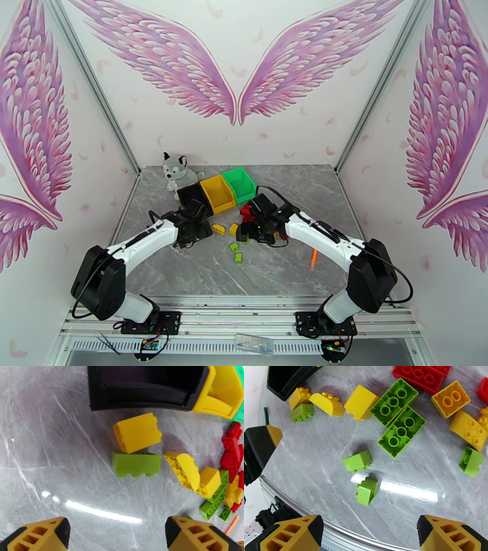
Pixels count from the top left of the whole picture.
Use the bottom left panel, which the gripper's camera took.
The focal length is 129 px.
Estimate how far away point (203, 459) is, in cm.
18.0
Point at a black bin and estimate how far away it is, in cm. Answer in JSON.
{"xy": [146, 387], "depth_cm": 10.3}
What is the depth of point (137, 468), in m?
0.125
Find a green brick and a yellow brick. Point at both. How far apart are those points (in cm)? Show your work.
Green brick: pixel (136, 464), depth ~ 12.5 cm
Yellow brick: pixel (137, 432), depth ~ 12.0 cm
Offset across the image ~ 3.0 cm
Depth offset = 12.5 - 12.0 = 0.5 cm
Distance = sqrt(offset across the image**2 + depth offset**2) = sqrt(3.0**2 + 0.5**2) = 3.0 cm
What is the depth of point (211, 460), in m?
0.185
